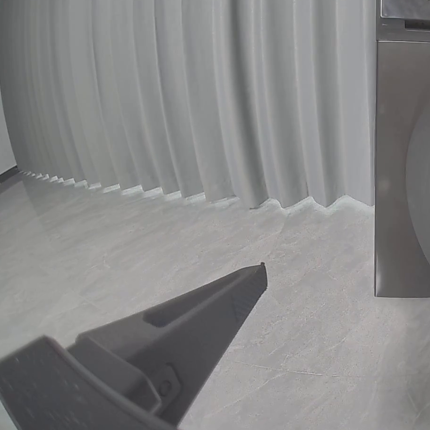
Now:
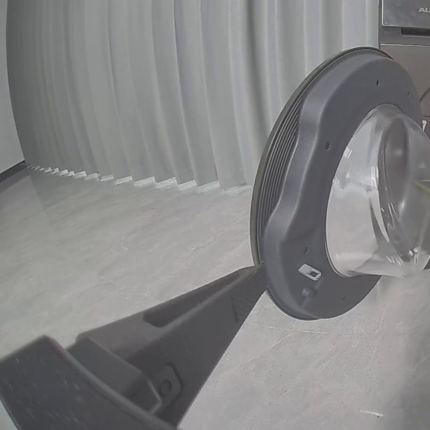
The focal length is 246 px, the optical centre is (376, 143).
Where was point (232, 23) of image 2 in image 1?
[215, 21]
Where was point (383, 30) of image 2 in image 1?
[382, 23]
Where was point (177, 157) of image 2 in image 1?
[163, 165]
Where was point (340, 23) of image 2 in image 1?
[334, 19]
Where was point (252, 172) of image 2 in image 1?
[240, 184]
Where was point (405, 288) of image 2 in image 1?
[408, 320]
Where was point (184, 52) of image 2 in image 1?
[166, 53]
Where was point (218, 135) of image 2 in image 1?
[202, 144]
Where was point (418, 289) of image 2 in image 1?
[423, 322]
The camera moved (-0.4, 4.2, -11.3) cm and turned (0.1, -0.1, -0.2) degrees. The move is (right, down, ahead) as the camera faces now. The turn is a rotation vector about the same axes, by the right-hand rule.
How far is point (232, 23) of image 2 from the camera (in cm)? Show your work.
Same point in image 1: (215, 21)
Lens distortion: too large to triangulate
Depth ≈ 95.4 cm
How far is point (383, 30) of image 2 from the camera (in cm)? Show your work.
Same point in image 1: (382, 23)
Lens distortion: too large to triangulate
Depth ≈ 53.4 cm
